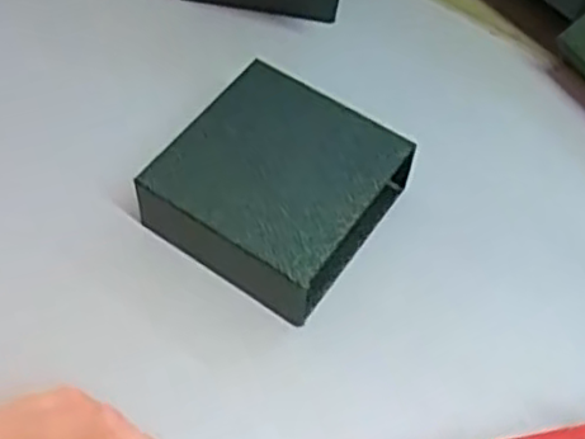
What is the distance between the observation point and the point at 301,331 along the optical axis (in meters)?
0.355

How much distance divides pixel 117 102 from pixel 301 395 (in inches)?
8.18

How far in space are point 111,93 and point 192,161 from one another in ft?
0.441

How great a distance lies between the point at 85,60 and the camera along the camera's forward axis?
0.446 meters

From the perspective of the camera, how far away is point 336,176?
34.4 cm

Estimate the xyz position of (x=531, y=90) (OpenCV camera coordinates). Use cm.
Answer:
(12.8, -6.9, 43.2)

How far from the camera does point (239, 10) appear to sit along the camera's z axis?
45.1cm

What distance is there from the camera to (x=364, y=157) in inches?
13.84

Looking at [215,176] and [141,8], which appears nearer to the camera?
[215,176]

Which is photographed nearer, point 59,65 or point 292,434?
point 292,434

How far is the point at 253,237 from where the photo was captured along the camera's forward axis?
0.326m

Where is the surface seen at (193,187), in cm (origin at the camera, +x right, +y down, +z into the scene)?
(-4.1, -1.4, 33.6)

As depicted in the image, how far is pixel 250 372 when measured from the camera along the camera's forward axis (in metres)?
0.350

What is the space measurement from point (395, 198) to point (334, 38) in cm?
11.3

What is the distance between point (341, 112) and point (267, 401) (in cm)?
13.2

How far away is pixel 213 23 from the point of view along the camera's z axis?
0.451 metres

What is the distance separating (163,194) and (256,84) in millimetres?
76

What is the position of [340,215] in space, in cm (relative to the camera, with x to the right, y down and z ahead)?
(2.0, -0.2, 34.2)

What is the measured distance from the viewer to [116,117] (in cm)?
46.0
